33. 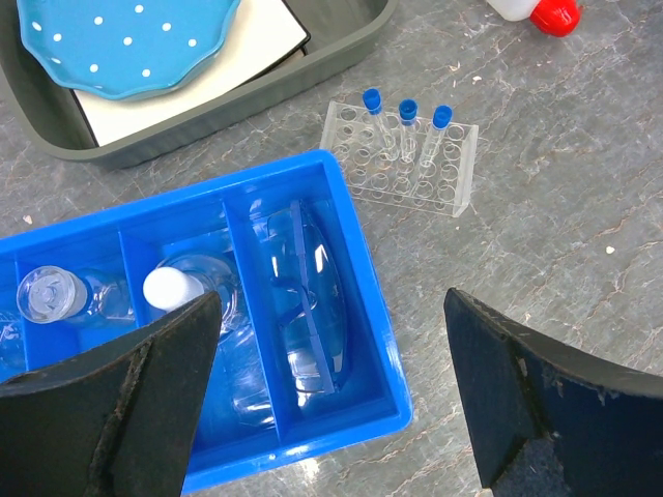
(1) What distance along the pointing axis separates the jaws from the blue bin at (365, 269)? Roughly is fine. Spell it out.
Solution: Nine centimetres.
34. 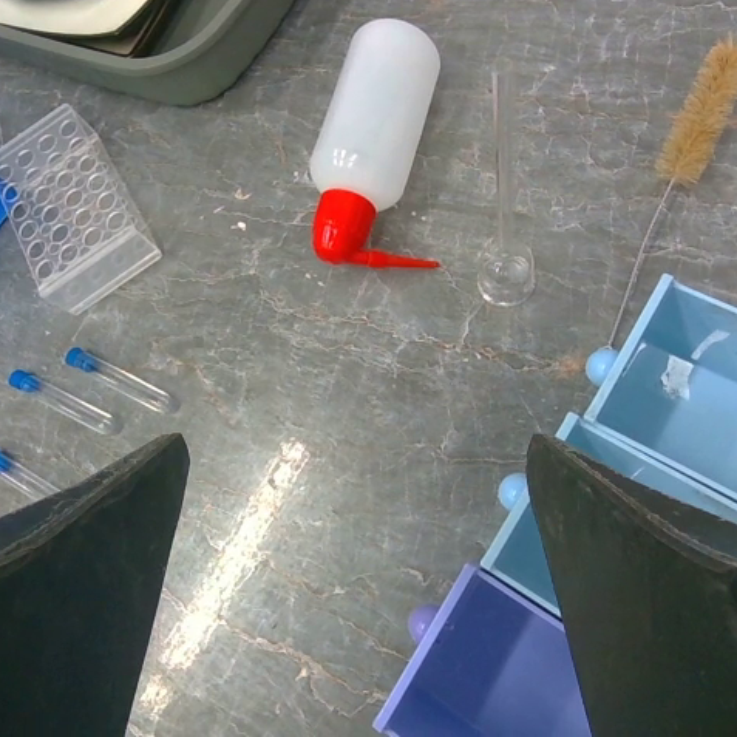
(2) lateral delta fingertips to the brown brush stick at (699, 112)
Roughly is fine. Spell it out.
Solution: Nineteen centimetres to the right.
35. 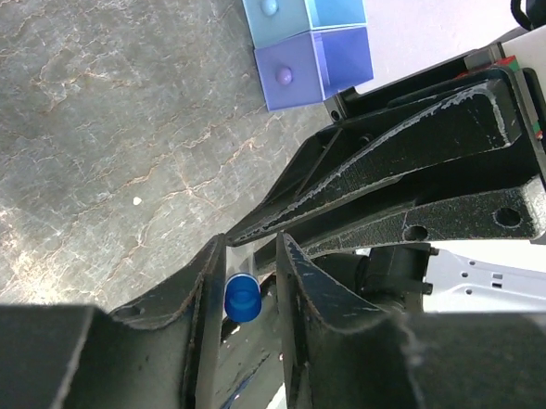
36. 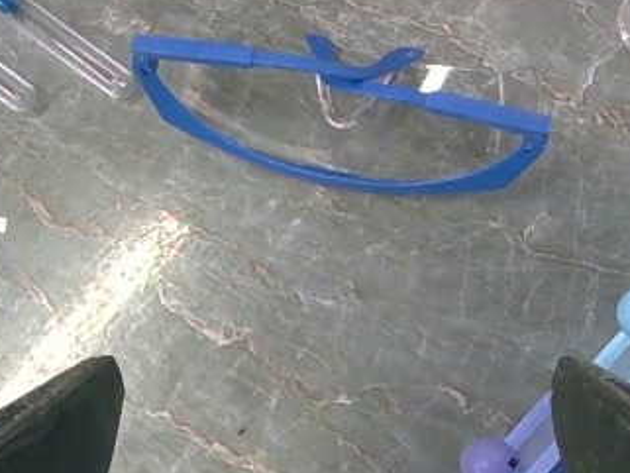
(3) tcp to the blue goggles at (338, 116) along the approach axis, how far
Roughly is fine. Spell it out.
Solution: Seventeen centimetres.
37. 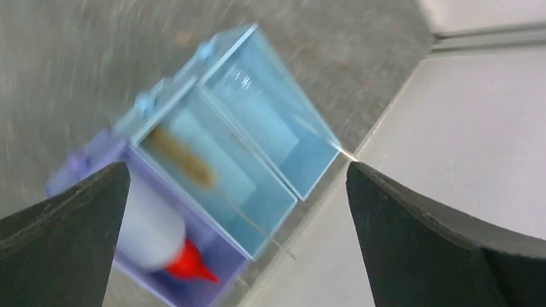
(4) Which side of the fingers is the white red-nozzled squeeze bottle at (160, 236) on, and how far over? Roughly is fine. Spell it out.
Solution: Seven centimetres to the left.
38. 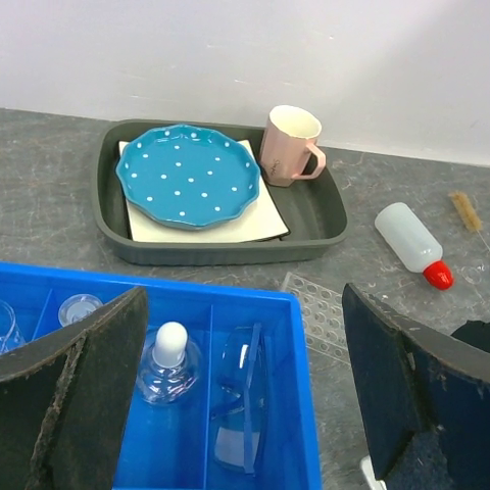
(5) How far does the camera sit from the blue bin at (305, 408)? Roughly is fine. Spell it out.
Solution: Thirty-six centimetres.
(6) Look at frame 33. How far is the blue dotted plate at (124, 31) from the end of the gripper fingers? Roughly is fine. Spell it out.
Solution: Thirty-six centimetres.
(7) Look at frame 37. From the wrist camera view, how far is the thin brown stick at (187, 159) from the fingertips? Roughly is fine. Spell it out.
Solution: Twenty-two centimetres.
